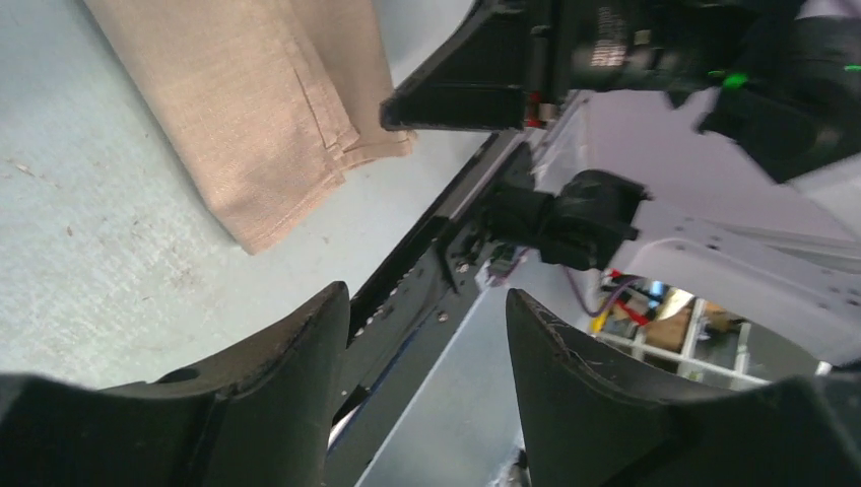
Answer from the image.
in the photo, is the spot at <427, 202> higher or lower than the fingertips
higher

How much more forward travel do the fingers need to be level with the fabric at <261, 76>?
13.7 centimetres

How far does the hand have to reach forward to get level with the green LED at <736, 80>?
13.4 centimetres

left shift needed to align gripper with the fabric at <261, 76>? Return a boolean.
true

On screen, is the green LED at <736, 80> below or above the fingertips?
above

